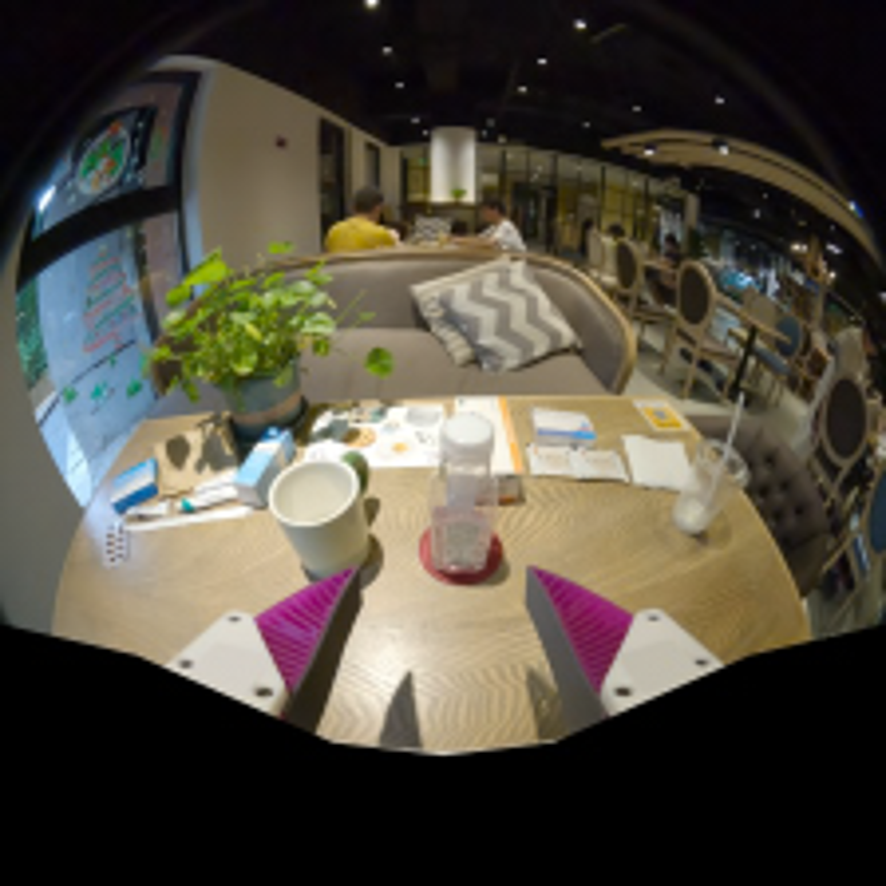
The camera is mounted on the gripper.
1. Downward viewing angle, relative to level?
39 deg
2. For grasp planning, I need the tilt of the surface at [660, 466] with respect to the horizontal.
1 deg
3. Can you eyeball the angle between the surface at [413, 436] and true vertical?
90 deg
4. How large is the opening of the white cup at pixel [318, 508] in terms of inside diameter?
0.078 m
